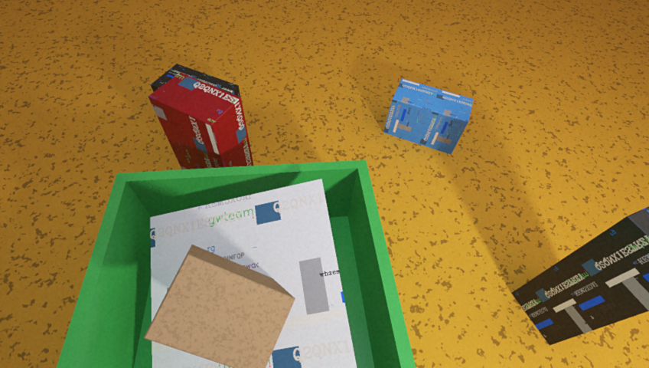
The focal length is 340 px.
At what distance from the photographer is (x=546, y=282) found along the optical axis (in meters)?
0.398

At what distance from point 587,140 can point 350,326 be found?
1.910 feet

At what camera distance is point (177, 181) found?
40.2 cm

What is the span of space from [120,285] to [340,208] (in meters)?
0.287

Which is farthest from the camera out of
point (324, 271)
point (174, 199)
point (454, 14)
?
point (454, 14)

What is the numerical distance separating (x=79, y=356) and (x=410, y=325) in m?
0.350

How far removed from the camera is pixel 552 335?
413mm

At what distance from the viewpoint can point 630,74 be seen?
0.783m

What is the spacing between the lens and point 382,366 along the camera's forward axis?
0.358m

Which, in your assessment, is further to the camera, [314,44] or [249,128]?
[314,44]

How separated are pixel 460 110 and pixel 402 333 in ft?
1.272

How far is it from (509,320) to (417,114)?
0.332 meters

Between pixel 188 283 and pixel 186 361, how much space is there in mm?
158

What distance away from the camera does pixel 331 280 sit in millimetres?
346

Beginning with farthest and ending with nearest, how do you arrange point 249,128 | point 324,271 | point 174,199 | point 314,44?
point 314,44
point 249,128
point 174,199
point 324,271

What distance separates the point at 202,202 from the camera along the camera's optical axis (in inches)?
17.41

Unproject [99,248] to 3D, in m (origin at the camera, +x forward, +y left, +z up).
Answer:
(0.342, 0.228, -0.065)

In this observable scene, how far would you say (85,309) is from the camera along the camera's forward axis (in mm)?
307

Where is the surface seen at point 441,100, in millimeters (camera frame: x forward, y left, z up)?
(568, -198, 140)

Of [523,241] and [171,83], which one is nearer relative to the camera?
[171,83]

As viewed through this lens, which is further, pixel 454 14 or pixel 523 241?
pixel 454 14

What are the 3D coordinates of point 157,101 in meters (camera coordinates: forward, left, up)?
(0.425, 0.211, 0.104)

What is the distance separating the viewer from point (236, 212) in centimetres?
38.5
